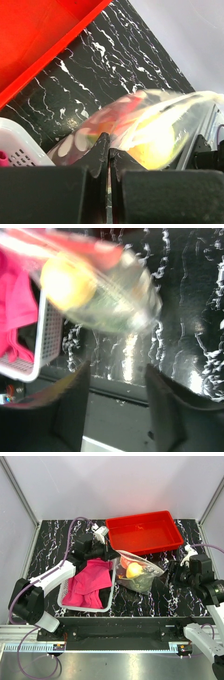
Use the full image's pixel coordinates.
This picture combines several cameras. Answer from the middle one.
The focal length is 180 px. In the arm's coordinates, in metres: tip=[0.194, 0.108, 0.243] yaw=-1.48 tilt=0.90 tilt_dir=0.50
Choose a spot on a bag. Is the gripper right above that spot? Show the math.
Bag: at (108, 302)
Spot straight below the gripper: (171, 344)
Error right in the image ≈ -0.046 m
Error up in the image ≈ 0.062 m
Image right, in the arm's axes = (cos(yaw), sin(yaw)) = (cos(-1.48), sin(-1.48)) = (0.091, -0.996)
Image up, in the arm's axes = (-sin(yaw), cos(yaw)) = (0.996, 0.091)
Move = error right × image right + error up × image up = -0.046 × (0.091, -0.996) + 0.062 × (0.996, 0.091) = (0.058, 0.051) m
Goal = tip + move = (0.194, 0.108) + (0.058, 0.051) = (0.252, 0.159) m
Length of the move = √(0.058² + 0.051²) = 0.077 m
Lined up (within 0.02 m)? 0.077 ≥ 0.02, so no
